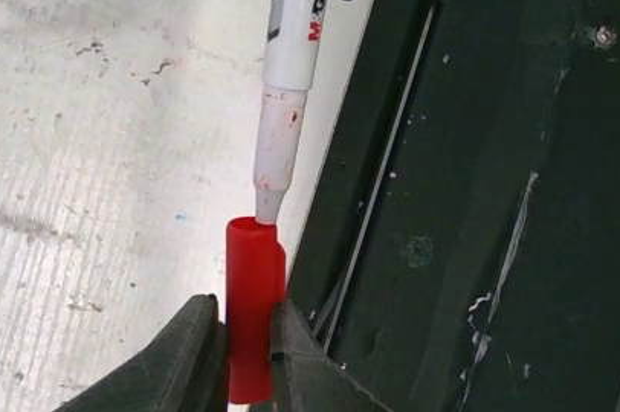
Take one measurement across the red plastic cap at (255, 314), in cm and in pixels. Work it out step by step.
Physical size ≈ 4.2 cm
Endpoints: (255, 218), (255, 403)
Size in pixels = 403 - 218 = 185 px
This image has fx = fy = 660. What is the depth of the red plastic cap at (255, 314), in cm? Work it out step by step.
Depth = focal length × physical size / size in pixels = 660 × 4.2 / 185 = 15.0 cm
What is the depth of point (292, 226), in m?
0.285
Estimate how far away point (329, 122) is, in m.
0.287
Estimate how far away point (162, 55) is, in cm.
27.8
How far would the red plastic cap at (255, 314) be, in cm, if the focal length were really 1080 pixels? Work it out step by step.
Depth = focal length × physical size / size in pixels = 1080 × 4.2 / 185 = 24.5 cm
